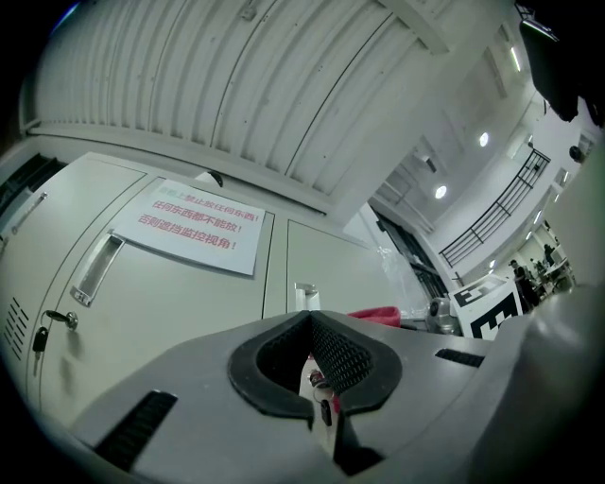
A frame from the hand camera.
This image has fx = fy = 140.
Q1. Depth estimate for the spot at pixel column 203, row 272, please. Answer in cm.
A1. 15.2 cm.

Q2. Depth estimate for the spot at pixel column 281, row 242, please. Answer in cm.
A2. 25.2 cm.

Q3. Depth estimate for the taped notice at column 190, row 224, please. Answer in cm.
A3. 17.9 cm.

